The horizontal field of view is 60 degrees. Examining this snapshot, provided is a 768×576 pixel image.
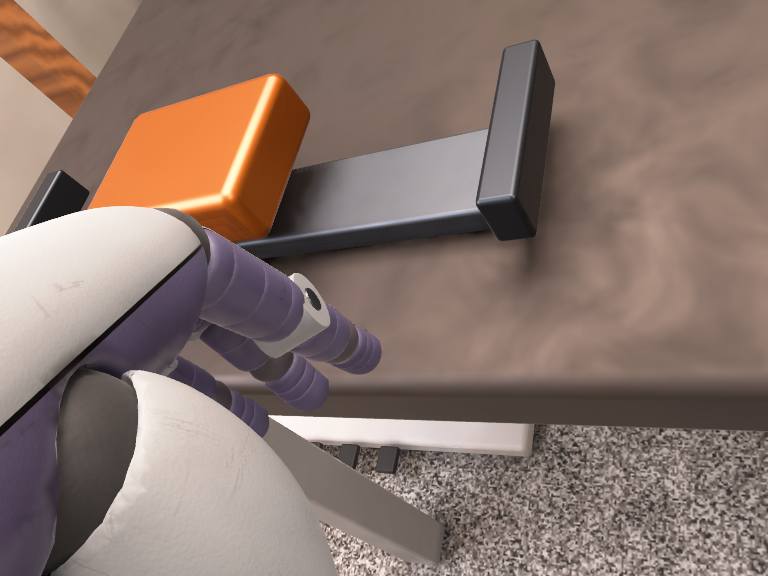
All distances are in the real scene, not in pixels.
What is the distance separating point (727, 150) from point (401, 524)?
869 mm

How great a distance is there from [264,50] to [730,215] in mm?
431

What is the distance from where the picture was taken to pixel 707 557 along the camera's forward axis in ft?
3.153

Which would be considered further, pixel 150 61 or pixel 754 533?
pixel 754 533

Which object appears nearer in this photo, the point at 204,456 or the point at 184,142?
the point at 204,456

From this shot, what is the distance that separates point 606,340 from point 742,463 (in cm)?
87.9

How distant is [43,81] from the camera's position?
3.542 feet

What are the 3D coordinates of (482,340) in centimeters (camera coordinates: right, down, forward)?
(4.7, 2.5, 31.6)

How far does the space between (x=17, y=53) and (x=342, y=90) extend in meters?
0.799

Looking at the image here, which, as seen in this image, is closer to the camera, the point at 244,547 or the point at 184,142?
the point at 244,547

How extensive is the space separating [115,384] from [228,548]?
2.5 centimetres

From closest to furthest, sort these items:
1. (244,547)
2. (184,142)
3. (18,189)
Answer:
1. (244,547)
2. (184,142)
3. (18,189)

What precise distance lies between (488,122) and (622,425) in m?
0.192

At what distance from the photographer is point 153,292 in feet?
0.333

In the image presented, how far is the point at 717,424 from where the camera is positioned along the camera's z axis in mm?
279

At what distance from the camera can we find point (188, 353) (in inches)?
16.44

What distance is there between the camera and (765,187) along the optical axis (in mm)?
287

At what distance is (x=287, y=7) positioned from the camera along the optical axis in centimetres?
60.8

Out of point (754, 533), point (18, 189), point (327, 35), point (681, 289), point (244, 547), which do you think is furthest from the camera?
point (18, 189)

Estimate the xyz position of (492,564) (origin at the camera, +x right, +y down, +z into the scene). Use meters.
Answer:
(0.181, 0.461, 1.103)

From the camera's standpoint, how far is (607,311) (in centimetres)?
29.2

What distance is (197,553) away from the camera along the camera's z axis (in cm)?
7.7

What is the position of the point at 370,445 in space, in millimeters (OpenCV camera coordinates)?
(-27, 313, 1314)
